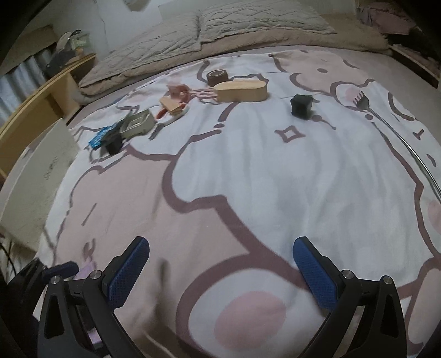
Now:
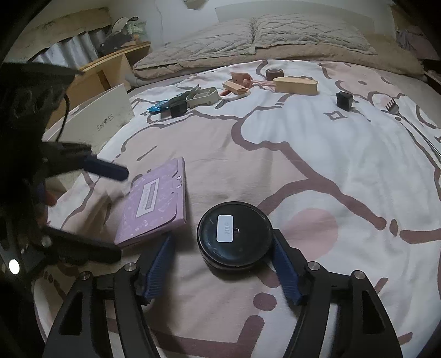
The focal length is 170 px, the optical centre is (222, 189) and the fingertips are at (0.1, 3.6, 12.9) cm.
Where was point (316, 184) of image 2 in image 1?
[259, 259]
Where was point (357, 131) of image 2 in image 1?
[319, 158]
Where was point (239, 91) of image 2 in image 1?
[173, 111]
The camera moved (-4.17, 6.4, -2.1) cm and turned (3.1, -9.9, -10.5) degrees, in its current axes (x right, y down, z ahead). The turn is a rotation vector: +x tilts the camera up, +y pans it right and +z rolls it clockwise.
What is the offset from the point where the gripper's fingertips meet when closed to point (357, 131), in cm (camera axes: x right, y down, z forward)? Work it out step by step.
Match in image 1: (319, 158)
Lens distortion: too large to triangulate
Depth by eye ≈ 14.6 cm
Right of the camera ≈ 16.1 cm
Down from the camera ≈ -6.9 cm
From the fingertips = (right, down, depth) − fingertips = (16.1, -6.9, 14.6) − (0.1, 3.6, 12.9) = (16.0, -10.5, 1.7) cm
Would the fingertips close on that exact spot? no
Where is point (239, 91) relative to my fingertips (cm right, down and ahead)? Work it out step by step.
Match in image 1: (173, 111)
Lens distortion: too large to triangulate
Depth by eye ≈ 27.4 cm
Right of the camera ≈ 3.0 cm
Down from the camera ≈ -18.0 cm
From the fingertips = (right, down, depth) − fingertips = (3.0, -18.0, 27.4) − (0.1, 3.6, 12.9) = (2.9, -21.6, 14.5) cm
Would the fingertips close on that exact spot? no
